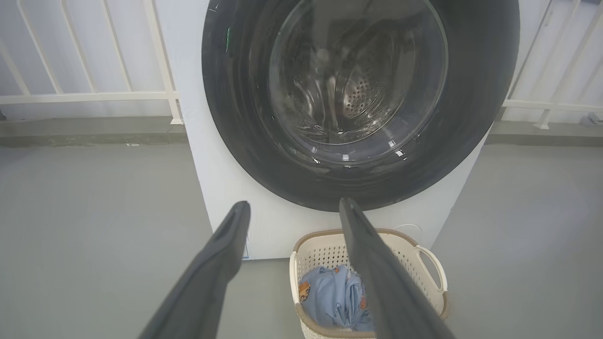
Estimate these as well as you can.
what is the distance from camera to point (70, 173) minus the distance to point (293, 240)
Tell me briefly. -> How much farther point (70, 173) is than point (293, 240) from the camera: 39.1 cm.
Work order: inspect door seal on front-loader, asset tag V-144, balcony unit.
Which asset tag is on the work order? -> V-144
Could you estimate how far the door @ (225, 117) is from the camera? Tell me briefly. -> Seen from the camera, the door @ (225, 117) lies at a depth of 37.9 cm.
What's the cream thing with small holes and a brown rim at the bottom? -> A plastic basket
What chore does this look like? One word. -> Laundry
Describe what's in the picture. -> A gripper's two dark fingers point toward a white front-loading washing machine with a round dark-rimmed door, with a basket holding blue fabric on the grey floor in front of it.
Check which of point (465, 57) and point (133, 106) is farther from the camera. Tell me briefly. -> From the camera's viewpoint, the farther of point (465, 57) and point (133, 106) is point (133, 106).
